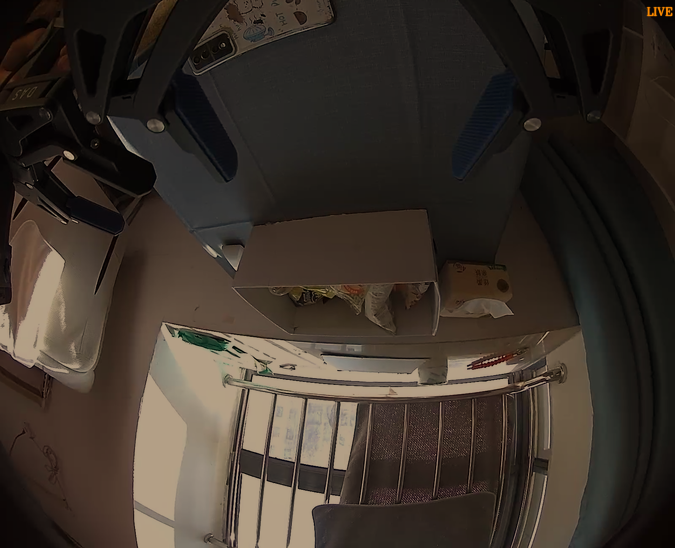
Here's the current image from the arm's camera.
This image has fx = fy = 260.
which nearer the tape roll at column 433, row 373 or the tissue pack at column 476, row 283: The tissue pack
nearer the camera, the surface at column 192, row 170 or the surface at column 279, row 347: The surface at column 192, row 170
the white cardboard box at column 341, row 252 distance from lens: 0.340 meters
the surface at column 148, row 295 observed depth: 0.731 meters
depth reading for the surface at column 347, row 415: 0.836 meters
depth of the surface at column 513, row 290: 0.512 meters
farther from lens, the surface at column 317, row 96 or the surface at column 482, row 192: The surface at column 482, row 192
